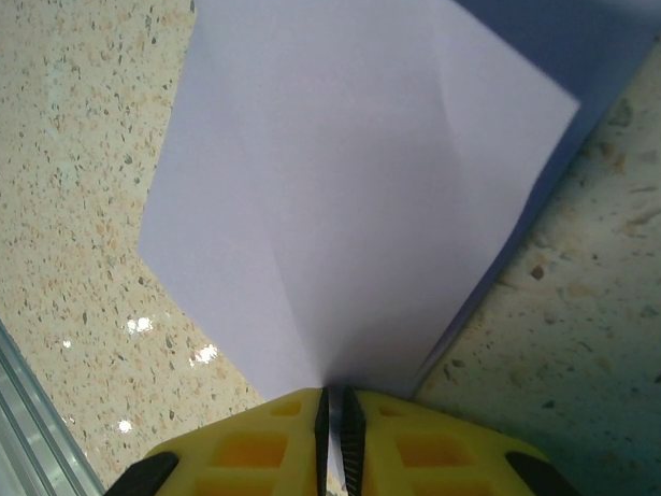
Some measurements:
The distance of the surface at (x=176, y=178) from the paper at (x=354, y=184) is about 6.2 cm.
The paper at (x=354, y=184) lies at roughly 8.3 cm from the camera.
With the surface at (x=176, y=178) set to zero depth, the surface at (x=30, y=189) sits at 6.6 cm.
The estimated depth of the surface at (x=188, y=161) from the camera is 11.7 cm.
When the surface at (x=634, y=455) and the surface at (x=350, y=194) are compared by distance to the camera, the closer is the surface at (x=634, y=455).
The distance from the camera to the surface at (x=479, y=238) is 7.1 cm.
